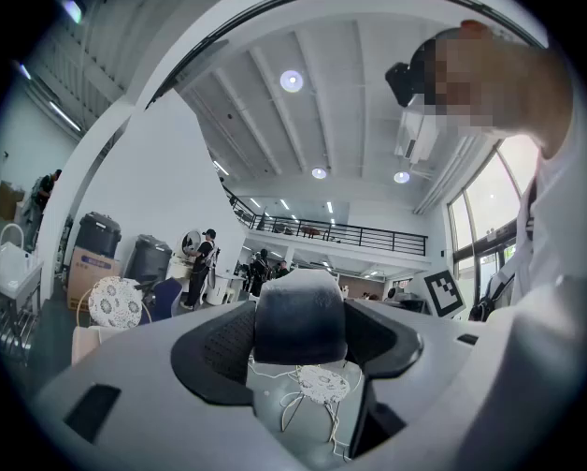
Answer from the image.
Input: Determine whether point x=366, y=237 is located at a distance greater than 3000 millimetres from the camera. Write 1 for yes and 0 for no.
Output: 1
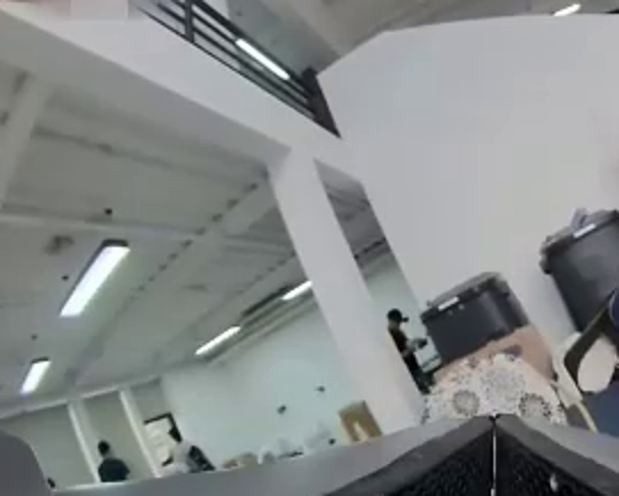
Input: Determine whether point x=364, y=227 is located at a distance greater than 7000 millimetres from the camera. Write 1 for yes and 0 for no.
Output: 0
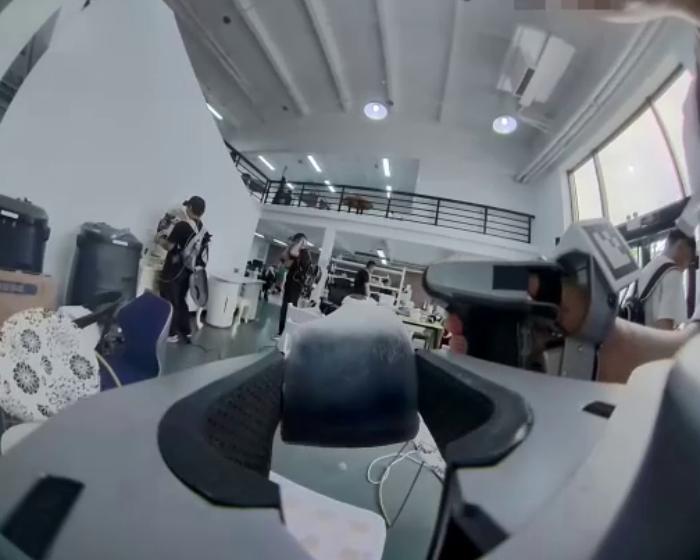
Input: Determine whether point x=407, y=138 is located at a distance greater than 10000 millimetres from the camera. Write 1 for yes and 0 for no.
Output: 0
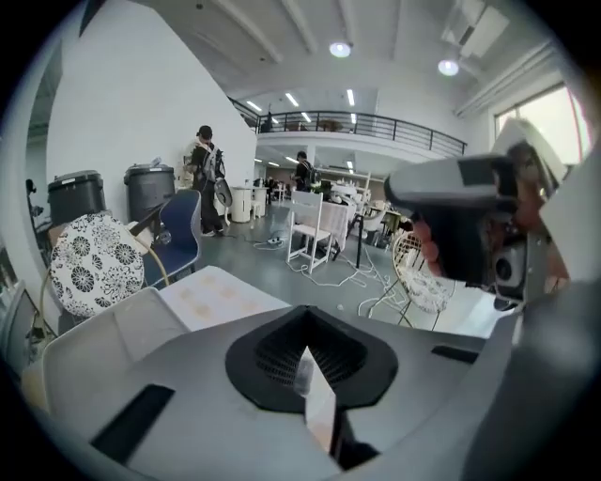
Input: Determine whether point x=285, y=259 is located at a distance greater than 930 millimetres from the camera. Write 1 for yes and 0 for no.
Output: 1
